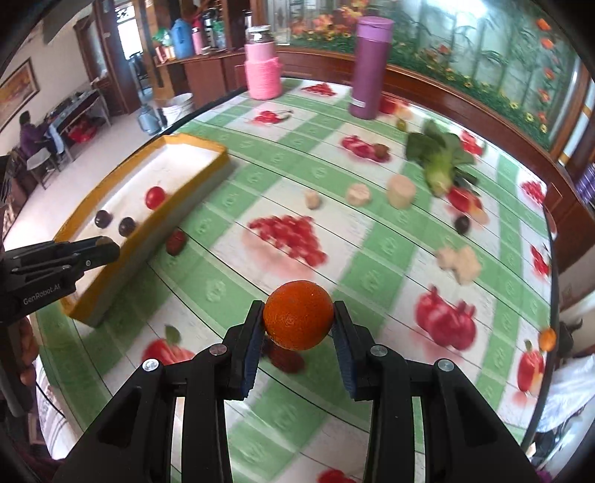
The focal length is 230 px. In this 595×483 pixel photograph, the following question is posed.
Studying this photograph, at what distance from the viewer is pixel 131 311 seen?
0.652ft

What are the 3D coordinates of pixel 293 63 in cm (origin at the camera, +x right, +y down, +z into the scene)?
(-1.0, -106.3, 100.2)

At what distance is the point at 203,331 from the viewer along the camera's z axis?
194 mm

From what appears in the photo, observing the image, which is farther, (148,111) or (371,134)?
(148,111)

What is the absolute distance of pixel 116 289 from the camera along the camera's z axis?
7.81 inches

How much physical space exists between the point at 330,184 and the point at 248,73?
356mm

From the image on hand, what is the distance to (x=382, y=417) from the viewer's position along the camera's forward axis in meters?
0.045

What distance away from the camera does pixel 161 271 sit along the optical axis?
0.225 metres

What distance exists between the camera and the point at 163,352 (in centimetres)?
17.9

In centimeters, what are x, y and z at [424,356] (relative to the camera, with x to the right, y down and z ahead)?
(12.4, 10.4, 17.6)

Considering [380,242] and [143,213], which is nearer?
[380,242]

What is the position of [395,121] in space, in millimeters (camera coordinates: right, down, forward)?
(212, -268, 396)

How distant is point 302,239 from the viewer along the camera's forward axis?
244mm

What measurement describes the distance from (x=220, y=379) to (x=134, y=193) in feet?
1.160

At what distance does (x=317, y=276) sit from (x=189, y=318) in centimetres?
13.4

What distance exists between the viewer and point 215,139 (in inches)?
14.05

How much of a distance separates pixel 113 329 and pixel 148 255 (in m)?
0.099

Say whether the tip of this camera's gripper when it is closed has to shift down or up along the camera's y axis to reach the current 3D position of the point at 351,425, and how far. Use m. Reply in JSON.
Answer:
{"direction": "down", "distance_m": 0.116}

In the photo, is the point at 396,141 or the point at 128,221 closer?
the point at 128,221

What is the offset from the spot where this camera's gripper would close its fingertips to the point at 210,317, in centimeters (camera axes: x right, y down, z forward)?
(-8.3, 3.0, 7.2)

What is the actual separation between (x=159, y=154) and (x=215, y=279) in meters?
0.291

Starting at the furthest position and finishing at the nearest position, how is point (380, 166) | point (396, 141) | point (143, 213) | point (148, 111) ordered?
point (148, 111)
point (396, 141)
point (380, 166)
point (143, 213)

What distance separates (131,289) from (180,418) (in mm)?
157

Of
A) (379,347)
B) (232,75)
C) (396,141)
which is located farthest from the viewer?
(232,75)

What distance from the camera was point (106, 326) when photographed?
0.610 feet

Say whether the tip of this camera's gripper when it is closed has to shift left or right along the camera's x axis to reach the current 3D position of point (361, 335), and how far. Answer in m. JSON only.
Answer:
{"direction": "right", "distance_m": 0.025}

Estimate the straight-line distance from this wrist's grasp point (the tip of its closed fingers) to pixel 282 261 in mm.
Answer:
105
